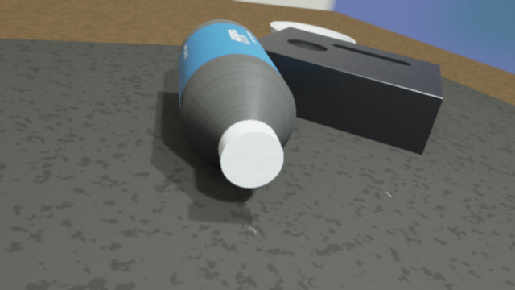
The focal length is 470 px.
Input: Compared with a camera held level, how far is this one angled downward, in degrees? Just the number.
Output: 24
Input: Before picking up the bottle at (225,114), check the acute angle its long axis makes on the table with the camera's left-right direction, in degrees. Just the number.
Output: 81
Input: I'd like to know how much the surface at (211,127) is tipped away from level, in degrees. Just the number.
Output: 83
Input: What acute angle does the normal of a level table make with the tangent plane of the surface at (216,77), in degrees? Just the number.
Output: 44
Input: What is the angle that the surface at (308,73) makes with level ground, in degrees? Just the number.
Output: 90
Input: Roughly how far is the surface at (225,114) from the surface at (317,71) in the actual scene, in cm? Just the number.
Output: 16
